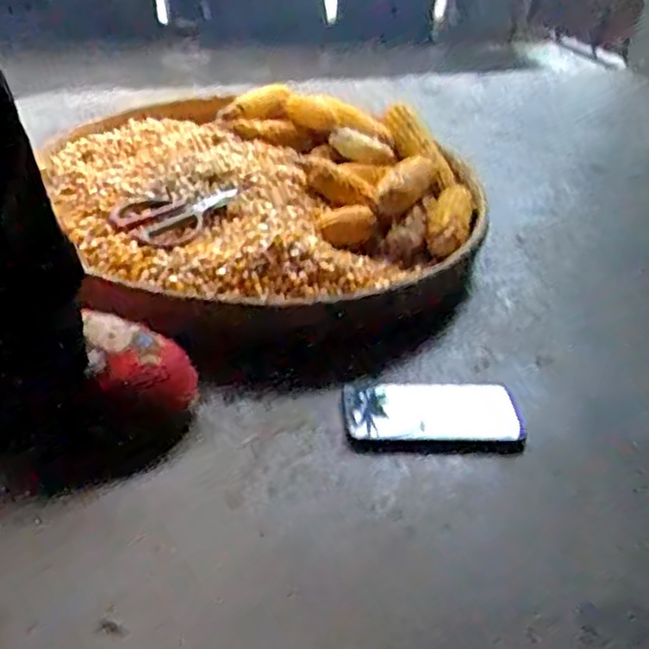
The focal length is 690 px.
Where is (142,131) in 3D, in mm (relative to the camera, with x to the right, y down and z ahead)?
(-256, -272, 971)

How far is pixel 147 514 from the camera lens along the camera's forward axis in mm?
533

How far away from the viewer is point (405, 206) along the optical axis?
86.8cm

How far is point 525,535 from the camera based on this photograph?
54.3cm

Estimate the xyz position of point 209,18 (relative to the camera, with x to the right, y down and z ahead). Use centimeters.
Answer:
(-42.6, -112.8, 254.1)

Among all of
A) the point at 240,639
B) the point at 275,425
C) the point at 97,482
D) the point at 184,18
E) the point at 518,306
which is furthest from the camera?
the point at 184,18

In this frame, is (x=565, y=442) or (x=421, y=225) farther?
(x=421, y=225)

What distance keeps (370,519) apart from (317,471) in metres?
0.063

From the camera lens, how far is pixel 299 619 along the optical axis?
48.9cm

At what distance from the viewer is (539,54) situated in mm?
2203

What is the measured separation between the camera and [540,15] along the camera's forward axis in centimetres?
227.9

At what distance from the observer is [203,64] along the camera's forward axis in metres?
2.532

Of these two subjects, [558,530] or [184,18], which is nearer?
[558,530]

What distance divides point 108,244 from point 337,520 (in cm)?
39.7

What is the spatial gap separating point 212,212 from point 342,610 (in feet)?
1.658

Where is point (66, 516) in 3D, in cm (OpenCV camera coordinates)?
(-19.0, 14.2, 50.8)

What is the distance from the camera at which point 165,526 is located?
0.528 meters

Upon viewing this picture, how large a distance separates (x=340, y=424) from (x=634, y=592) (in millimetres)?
269

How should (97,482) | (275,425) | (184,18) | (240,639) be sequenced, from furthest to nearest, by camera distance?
(184,18)
(275,425)
(97,482)
(240,639)

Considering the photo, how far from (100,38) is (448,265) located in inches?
82.52

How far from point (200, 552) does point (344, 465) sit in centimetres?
14.4

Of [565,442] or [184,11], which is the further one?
[184,11]

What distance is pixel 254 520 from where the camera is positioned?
0.546 metres
